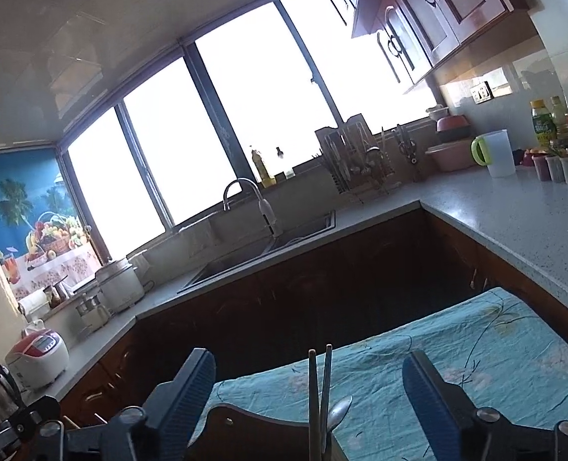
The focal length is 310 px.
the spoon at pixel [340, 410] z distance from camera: 0.178 m
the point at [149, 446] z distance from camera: 0.061 m
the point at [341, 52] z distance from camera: 1.659 m
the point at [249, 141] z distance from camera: 1.858 m
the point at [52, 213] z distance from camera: 1.804 m
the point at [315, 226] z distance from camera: 1.419 m
